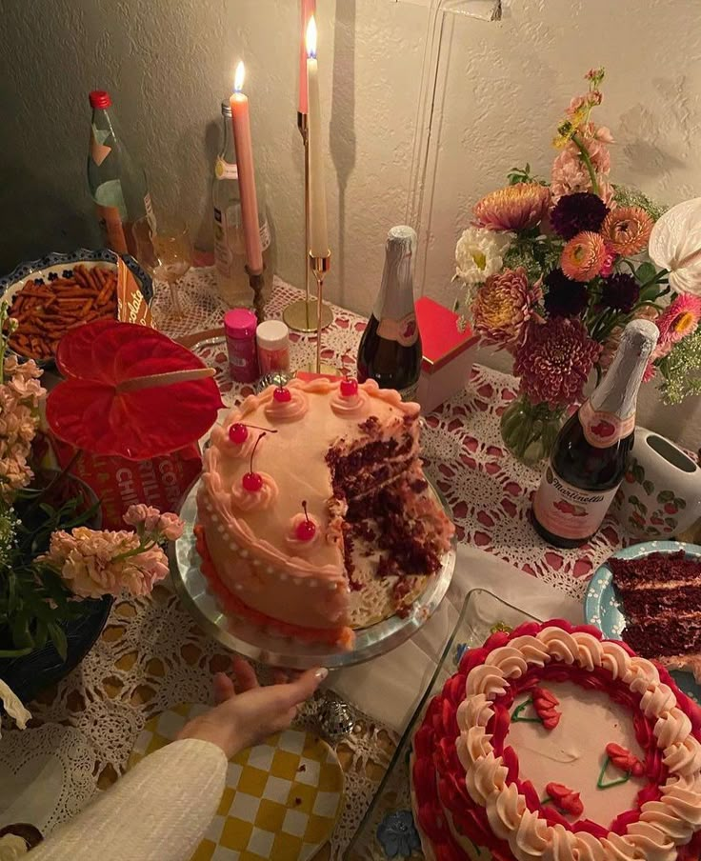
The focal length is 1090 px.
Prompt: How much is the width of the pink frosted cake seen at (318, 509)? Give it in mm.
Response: I'd estimate 236 millimeters.

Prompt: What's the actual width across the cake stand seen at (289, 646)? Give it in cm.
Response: It measures about 22.4 centimeters.

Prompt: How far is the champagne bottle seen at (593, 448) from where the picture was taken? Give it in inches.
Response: About 41.9 inches.

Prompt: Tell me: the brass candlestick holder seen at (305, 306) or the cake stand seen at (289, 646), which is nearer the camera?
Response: Looks like the cake stand.

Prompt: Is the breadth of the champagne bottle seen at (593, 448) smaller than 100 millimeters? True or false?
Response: True

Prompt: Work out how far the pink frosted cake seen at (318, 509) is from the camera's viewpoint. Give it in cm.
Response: About 97.7 centimeters from the camera.

